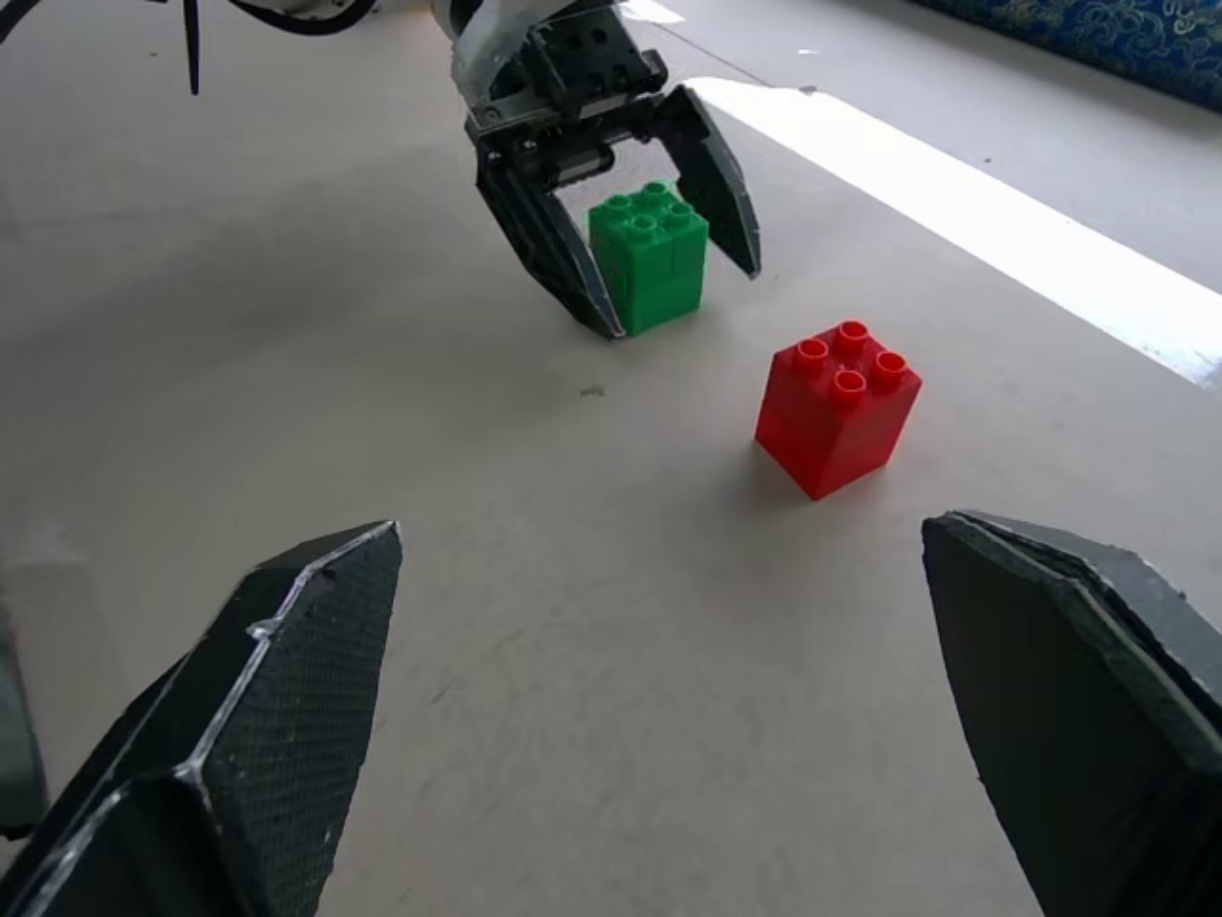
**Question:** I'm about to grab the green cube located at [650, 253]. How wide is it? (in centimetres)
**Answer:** 3.8 cm

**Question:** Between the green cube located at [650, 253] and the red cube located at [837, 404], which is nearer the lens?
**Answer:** The red cube

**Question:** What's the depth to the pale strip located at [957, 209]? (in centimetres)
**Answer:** 31.9 cm

